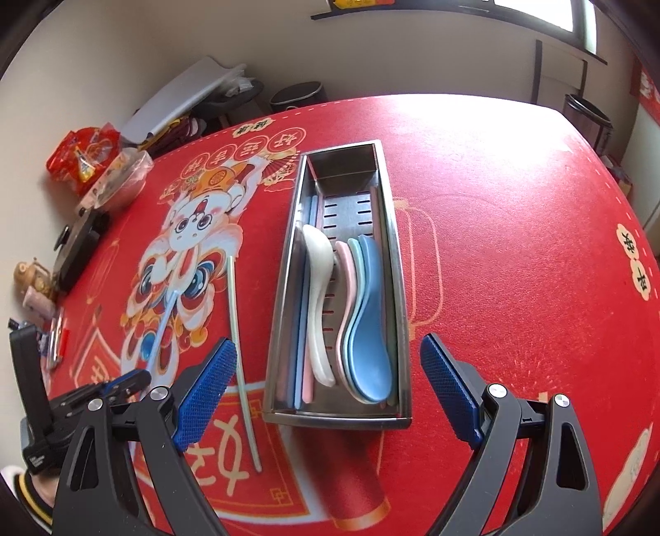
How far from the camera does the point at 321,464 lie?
0.157 meters

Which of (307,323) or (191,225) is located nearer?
(307,323)

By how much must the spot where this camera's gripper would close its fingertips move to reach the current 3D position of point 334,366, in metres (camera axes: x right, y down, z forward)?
(0.006, 0.038, 0.066)

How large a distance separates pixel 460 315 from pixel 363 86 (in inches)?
46.44

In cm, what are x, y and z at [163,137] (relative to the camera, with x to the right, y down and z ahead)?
(-56.8, -47.9, 66.8)

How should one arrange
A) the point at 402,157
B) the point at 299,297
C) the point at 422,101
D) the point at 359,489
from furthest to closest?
1. the point at 422,101
2. the point at 402,157
3. the point at 299,297
4. the point at 359,489

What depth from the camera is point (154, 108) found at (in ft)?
2.296

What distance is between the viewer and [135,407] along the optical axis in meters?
0.064

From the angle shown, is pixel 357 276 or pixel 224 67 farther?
pixel 224 67

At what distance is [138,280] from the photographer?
0.323m

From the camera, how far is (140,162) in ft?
1.454

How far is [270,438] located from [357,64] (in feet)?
4.188

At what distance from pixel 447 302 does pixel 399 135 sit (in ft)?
0.874

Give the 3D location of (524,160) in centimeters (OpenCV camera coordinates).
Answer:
(28.0, -16.0, 25.0)

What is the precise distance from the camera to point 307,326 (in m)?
0.202

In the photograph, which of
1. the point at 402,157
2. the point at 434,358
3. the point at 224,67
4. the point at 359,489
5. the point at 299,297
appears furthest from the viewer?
the point at 224,67

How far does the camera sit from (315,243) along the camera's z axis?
223 mm

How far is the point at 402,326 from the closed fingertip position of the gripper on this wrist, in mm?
57

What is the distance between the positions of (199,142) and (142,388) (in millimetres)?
580

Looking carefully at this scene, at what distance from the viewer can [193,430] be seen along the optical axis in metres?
0.068

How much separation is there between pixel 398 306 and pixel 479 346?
0.270 ft

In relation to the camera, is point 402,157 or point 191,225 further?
point 191,225

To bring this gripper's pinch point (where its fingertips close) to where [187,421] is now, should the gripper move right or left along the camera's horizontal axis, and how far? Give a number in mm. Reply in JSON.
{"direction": "left", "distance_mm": 48}

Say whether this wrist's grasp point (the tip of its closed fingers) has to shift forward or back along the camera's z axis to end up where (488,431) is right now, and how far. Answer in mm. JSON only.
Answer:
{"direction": "back", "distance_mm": 75}

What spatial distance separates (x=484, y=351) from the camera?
168mm

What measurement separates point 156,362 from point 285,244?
0.212m

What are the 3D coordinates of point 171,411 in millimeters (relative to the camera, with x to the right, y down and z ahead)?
(-52, 47, 66)
